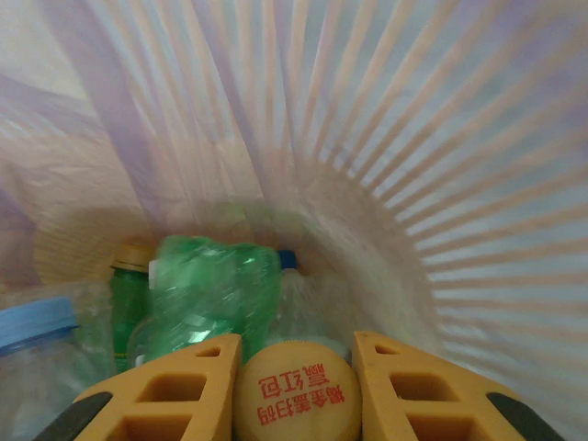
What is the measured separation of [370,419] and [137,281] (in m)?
0.222

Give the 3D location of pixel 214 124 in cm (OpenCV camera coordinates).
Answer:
(-2.5, -2.9, 11.0)

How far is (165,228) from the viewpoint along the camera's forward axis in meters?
0.207

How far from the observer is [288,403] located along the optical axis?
0.240 feet

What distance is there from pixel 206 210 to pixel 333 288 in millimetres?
81

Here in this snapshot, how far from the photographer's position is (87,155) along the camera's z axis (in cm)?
13.1

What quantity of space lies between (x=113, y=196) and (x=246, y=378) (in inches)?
4.80

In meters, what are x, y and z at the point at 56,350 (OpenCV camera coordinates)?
(-0.100, 0.055, 0.151)

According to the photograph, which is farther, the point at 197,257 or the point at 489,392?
the point at 197,257

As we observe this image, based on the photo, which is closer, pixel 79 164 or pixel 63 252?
pixel 79 164

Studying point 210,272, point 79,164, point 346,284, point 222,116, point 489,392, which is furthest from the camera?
point 346,284

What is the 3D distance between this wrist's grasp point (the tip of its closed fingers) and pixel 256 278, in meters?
0.069

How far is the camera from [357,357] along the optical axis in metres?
0.079

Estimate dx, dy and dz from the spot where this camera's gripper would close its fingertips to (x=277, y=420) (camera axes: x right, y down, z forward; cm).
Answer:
(-0.4, 0.5, -2.3)

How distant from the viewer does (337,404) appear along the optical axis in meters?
0.075

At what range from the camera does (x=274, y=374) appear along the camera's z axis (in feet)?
0.254

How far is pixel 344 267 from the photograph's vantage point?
0.584 ft

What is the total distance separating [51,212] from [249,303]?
10.8 cm

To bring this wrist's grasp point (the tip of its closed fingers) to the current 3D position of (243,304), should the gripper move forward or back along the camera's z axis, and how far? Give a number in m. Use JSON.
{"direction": "forward", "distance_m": 0.061}

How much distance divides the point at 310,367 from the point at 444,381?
0.090ft

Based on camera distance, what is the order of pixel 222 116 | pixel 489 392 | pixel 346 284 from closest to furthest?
pixel 489 392
pixel 222 116
pixel 346 284

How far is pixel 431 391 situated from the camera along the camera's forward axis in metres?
0.072

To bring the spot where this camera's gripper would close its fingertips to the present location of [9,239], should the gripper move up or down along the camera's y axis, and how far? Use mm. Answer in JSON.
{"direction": "up", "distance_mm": 24}

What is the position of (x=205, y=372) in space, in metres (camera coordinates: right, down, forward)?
(-0.018, 0.030, 0.071)

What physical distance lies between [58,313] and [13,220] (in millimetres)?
55

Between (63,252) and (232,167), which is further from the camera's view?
(63,252)

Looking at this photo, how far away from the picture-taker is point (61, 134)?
0.117 m
